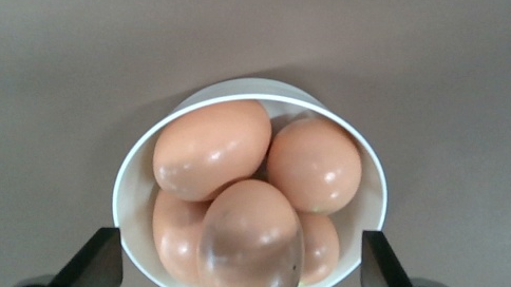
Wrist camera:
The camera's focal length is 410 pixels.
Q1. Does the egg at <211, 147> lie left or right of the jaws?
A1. Left!

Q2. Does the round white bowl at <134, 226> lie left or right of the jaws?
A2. Left!

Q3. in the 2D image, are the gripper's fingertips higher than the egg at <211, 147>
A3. No.

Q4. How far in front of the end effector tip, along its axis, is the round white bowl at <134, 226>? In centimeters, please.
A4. Looks like 2.4 cm.

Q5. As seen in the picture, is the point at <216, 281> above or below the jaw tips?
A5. In the picture, the point at <216, 281> is below the jaw tips.

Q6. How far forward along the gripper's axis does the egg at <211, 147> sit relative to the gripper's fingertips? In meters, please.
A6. The egg at <211, 147> is 0.005 m ahead.

